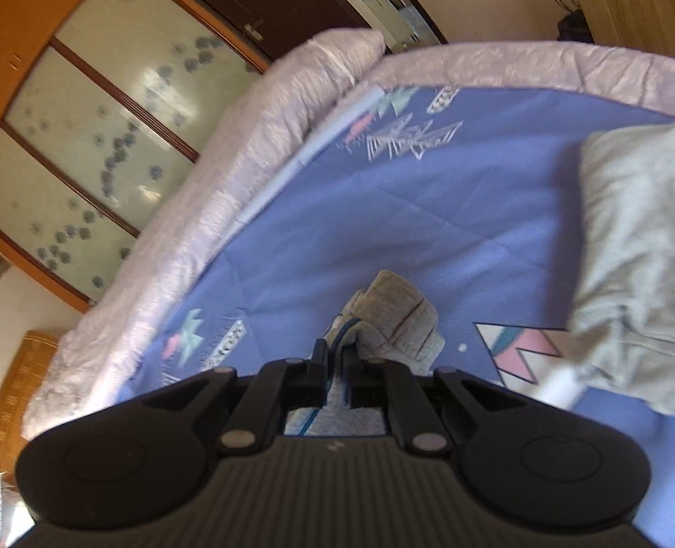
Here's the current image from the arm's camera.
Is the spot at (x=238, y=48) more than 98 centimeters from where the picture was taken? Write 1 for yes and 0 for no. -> 1
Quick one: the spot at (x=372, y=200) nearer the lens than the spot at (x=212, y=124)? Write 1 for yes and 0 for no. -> 1
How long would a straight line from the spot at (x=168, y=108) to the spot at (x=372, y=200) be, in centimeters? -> 179 centimeters
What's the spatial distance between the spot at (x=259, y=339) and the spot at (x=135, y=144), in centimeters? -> 183 centimeters
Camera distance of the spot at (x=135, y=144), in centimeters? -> 156 centimeters
